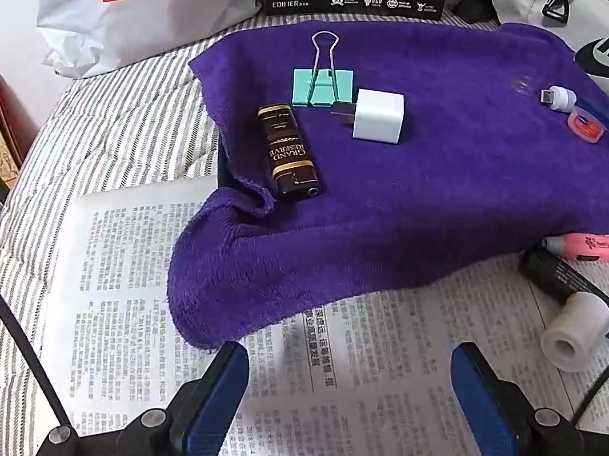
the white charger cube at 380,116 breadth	2.9 centimetres.
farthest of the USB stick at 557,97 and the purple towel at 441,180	The USB stick.
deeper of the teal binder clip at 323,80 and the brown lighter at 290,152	The teal binder clip.
